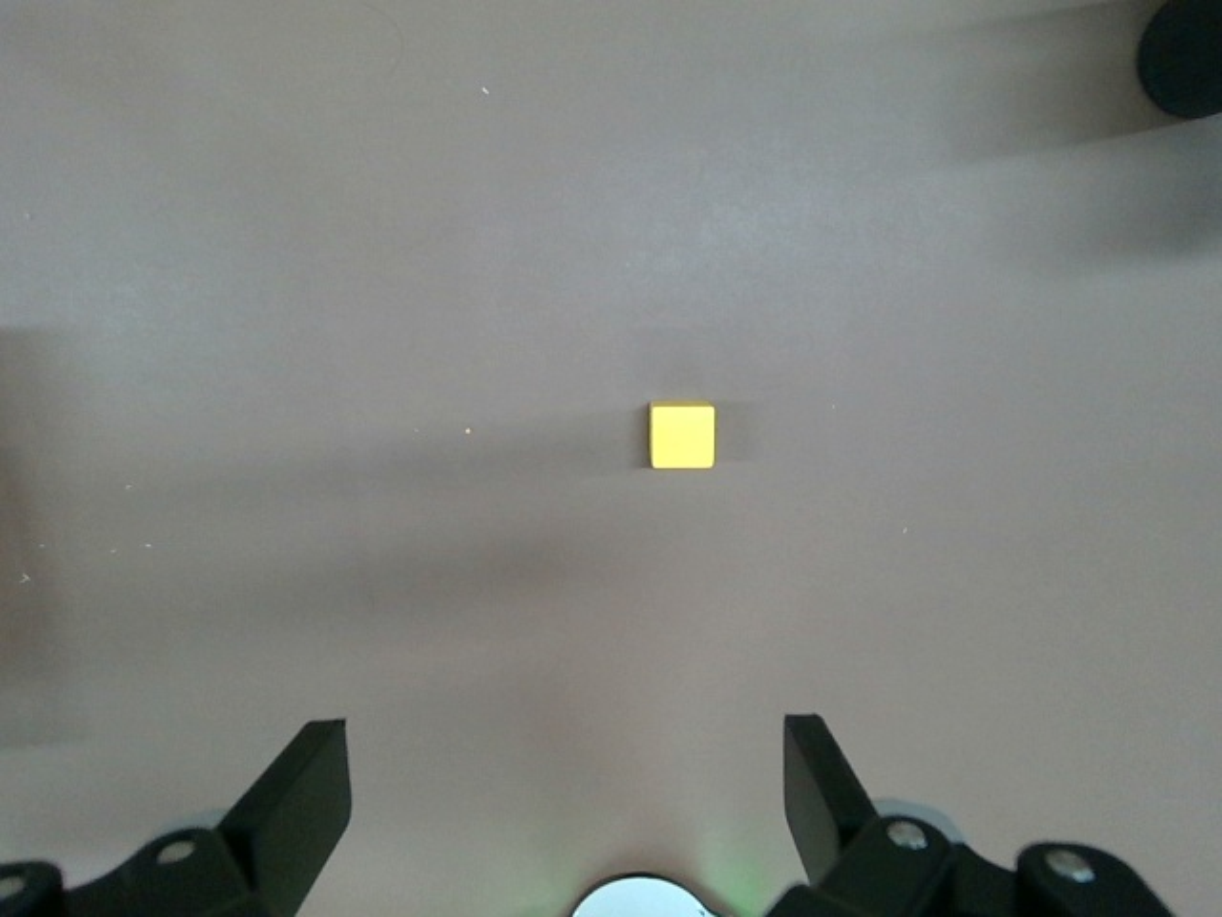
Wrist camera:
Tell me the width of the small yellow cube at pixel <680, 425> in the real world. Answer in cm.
5.2
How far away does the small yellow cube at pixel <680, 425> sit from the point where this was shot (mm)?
589
